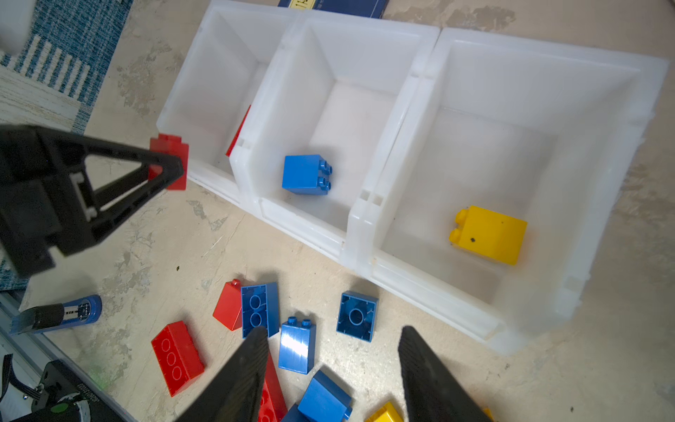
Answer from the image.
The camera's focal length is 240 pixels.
Does the yellow lego seen at (488, 233) need moving right or left to be centred horizontally in the frame?
Left.
Is the gripper's fingertip position past the blue brick seen at (258, 296) after moving 60 millimetres forward?
No.
In the photo, does the blue lego seen at (308, 172) sit to the right or to the left of the fingertips?
Left.
If the robot picked up the yellow lego seen at (488, 233), which horizontal direction would it need to carry it to reach the blue brick seen at (258, 296)?
Left.
Should the gripper move down or up in the image if it needs to back off from the blue lego seen at (308, 172)?
Down.
